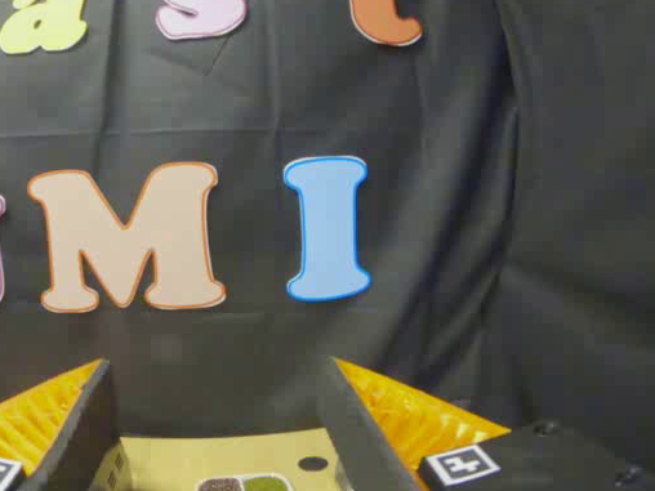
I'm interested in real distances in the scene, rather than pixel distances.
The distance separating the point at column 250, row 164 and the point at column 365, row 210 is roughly 246 mm.
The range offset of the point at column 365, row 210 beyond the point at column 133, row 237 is 109 mm.
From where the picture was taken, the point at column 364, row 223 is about 830 mm away.
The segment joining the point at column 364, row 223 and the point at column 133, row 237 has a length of 443 mm.
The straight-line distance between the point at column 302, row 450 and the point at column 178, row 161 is 706 mm.
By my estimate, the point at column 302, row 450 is 774 mm from the camera.
